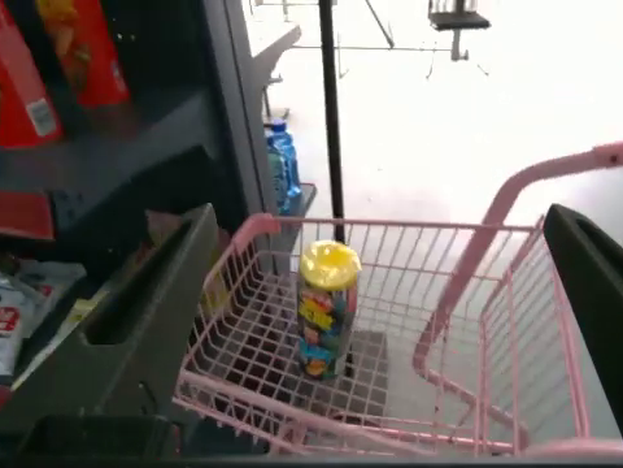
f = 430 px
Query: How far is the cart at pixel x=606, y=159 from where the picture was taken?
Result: Around 52.0cm.
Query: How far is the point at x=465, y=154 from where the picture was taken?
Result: Around 236.6cm.
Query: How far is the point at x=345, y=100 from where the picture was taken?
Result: Around 305.2cm.
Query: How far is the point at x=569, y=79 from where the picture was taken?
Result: Around 302.2cm.
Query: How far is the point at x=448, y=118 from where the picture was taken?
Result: Around 269.8cm.
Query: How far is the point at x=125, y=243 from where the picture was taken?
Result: Around 86.9cm.
